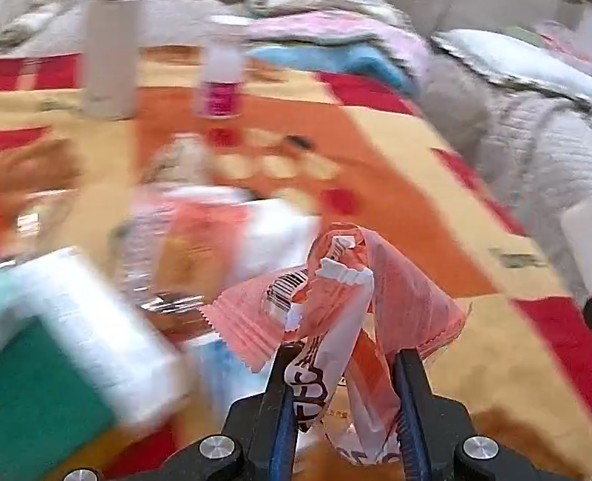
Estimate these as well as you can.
Of the spot at pixel (540, 306) and the crumpled pink snack wrapper at pixel (346, 312), the more distant from the viewpoint is the spot at pixel (540, 306).
Comparing the pink-labelled bottle at pixel (220, 72) with the green sponge at pixel (35, 422), the nearer to the camera is the green sponge.
As the crow flies, the green sponge at pixel (35, 422) to the white flask at pixel (113, 38) is 35.0 centimetres.
The straight-line distance between the crumpled pink snack wrapper at pixel (346, 312) and the pink-labelled bottle at pixel (220, 72) is 39.3 centimetres.
Between the spot at pixel (338, 42) and the spot at pixel (502, 177), the distance is 60.3 centimetres.
The camera is separated from the white flask at pixel (113, 38) by 37.8 centimetres.
Seen from the camera, of the spot at pixel (311, 298) and the spot at pixel (431, 191) the further one is the spot at pixel (431, 191).
From where the picture was taken, the spot at pixel (338, 42) is about 104.7 centimetres away.
